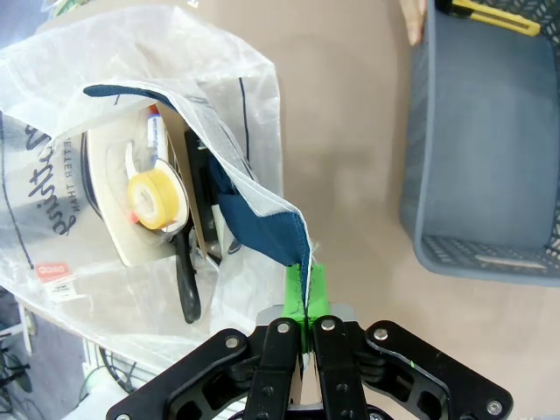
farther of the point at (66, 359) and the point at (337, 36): The point at (66, 359)
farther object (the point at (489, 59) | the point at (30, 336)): The point at (30, 336)
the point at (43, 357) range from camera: 183.1 centimeters
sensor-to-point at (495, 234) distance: 31.8 centimeters
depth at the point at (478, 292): 32.6 centimeters
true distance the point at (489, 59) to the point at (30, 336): 301.5 centimeters
